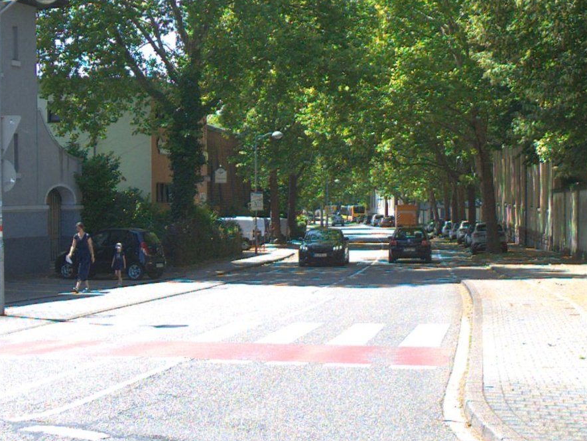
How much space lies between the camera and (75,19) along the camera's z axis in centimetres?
4116

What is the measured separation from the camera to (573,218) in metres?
46.4

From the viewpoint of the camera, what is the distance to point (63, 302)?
2338 cm

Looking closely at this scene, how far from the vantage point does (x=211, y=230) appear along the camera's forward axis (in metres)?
42.2

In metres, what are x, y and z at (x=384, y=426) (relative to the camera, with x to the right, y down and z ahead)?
(0.70, 1.51, 8.33)

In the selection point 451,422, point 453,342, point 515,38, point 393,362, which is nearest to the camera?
point 451,422

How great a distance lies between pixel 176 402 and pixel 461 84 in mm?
35317

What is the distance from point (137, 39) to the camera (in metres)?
42.9

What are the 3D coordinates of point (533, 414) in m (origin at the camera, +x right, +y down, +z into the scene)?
(1.79, 1.38, 8.21)

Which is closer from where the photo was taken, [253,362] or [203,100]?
[253,362]

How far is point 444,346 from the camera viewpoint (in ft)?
45.5

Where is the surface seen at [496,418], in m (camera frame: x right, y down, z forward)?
(1.51, 1.41, 8.16)

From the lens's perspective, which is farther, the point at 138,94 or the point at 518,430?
the point at 138,94

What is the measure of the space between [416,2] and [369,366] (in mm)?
33186

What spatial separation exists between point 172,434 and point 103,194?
30208 millimetres

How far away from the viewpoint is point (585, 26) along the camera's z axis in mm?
19662

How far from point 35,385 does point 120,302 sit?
1251 cm

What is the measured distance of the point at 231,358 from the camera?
1249cm

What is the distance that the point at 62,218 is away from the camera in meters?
37.1

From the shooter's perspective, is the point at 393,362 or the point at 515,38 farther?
the point at 515,38

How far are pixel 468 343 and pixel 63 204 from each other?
2516 centimetres

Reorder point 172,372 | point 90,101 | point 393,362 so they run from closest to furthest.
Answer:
point 172,372, point 393,362, point 90,101

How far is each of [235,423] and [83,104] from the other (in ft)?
105
